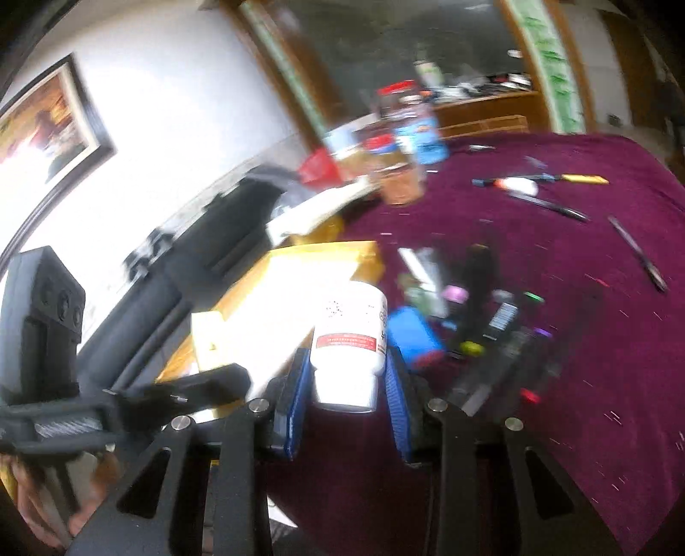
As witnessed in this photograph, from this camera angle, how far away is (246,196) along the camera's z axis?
136.4 cm

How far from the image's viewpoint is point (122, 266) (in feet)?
3.24

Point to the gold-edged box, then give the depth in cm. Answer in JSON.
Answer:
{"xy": [296, 274], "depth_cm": 43.7}

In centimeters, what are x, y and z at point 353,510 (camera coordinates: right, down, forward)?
(0.7, 16.6, 14.5)

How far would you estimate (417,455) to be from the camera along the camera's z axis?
0.07 metres

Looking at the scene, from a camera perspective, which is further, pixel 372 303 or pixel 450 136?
pixel 450 136

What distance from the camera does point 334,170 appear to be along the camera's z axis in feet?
3.75

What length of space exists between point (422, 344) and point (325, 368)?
0.13 meters

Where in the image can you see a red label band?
(349, 338)

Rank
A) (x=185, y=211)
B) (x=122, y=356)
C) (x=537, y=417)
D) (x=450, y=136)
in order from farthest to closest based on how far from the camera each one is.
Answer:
(x=185, y=211)
(x=450, y=136)
(x=122, y=356)
(x=537, y=417)

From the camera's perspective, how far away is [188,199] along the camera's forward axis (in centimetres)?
126.1

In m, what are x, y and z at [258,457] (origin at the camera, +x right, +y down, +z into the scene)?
(-0.024, 0.048, 0.061)

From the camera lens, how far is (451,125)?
101.4 cm

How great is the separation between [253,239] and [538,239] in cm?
130.0

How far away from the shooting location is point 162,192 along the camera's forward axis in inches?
44.90

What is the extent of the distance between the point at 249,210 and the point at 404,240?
46.75 inches

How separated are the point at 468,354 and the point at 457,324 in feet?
0.10

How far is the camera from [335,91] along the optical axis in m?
1.43

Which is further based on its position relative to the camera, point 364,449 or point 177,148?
point 177,148
